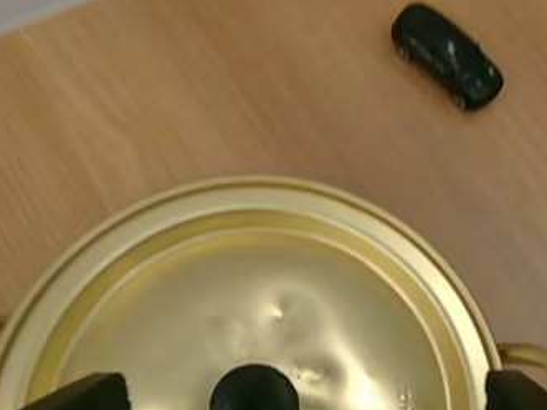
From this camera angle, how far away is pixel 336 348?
0.22 meters

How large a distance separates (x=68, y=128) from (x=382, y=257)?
179 mm

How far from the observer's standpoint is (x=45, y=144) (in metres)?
0.33

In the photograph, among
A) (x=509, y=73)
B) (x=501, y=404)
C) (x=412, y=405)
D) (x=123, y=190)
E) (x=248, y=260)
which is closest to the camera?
(x=501, y=404)

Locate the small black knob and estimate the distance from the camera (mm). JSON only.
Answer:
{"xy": [252, 407], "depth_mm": 187}

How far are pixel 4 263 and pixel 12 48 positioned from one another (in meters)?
0.11

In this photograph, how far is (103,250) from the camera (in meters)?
0.23

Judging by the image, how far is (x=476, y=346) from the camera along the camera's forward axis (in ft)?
0.71

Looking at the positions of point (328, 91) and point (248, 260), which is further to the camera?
point (328, 91)

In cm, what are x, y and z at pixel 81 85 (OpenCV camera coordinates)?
(-9.4, -6.0, 34.2)

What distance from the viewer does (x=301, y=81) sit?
1.129 ft

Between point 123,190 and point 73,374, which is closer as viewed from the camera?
point 73,374

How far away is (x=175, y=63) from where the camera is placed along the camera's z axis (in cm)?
34.8

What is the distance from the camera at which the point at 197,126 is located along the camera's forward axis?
1.094 feet

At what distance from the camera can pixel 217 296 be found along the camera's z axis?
0.751 feet

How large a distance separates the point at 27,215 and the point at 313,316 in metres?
0.16

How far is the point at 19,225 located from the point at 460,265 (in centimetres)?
20.6

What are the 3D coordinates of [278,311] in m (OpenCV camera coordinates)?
(0.002, 0.037, 0.225)
